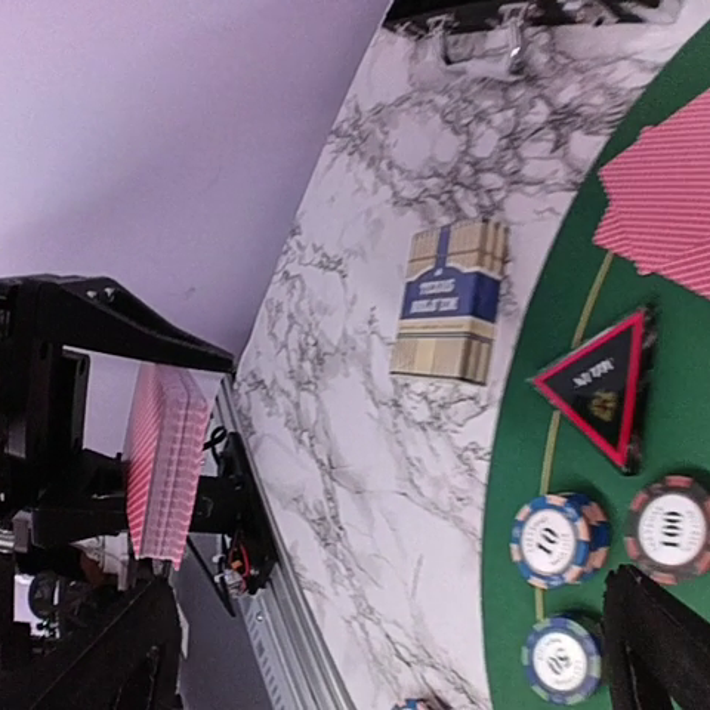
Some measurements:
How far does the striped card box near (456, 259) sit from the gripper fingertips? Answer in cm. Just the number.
21.2
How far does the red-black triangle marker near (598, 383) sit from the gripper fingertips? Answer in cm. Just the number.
13.7
